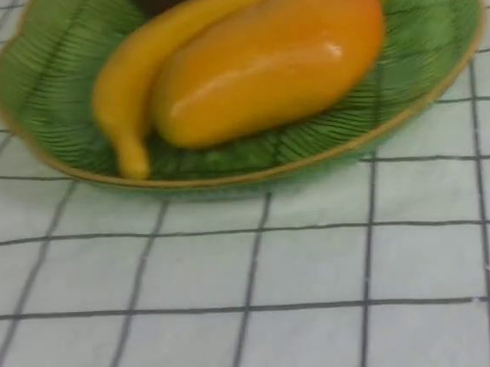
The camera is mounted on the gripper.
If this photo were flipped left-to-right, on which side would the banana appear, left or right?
Right.
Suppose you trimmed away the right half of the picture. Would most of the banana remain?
Yes.
